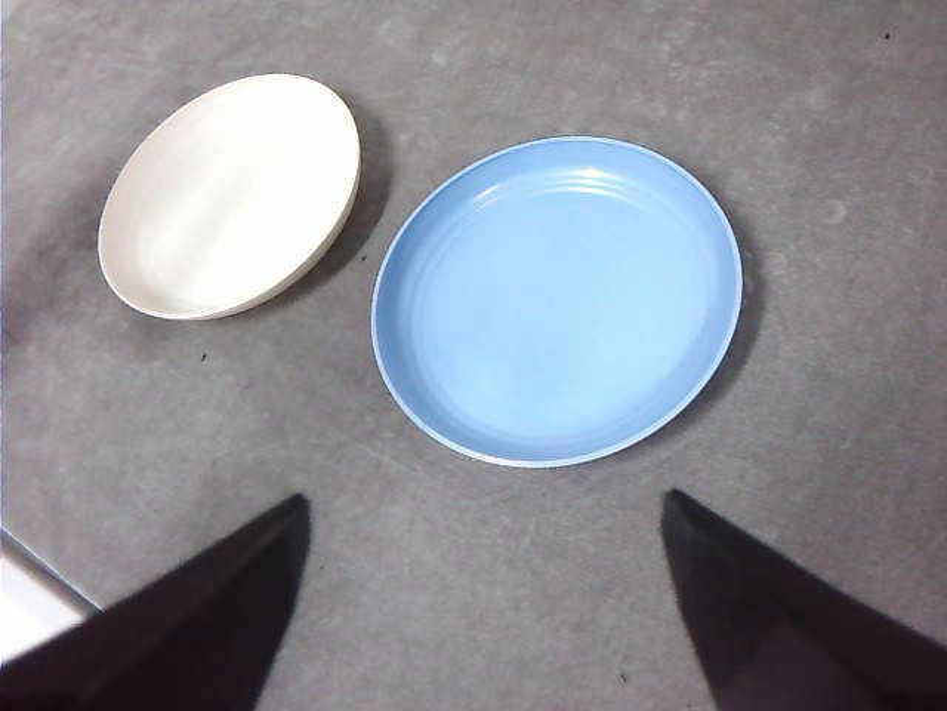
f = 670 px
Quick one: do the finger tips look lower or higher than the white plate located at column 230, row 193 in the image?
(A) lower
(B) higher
A
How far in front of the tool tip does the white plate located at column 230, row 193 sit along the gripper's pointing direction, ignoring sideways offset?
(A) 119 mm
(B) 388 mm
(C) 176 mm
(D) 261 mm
B
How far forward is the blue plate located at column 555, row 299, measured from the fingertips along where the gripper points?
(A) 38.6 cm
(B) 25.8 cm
B
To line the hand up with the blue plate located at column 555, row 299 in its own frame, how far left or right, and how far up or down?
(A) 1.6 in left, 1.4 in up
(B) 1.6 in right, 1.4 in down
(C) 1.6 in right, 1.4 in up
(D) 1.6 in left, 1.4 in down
B
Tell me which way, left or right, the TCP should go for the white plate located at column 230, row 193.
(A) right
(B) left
B
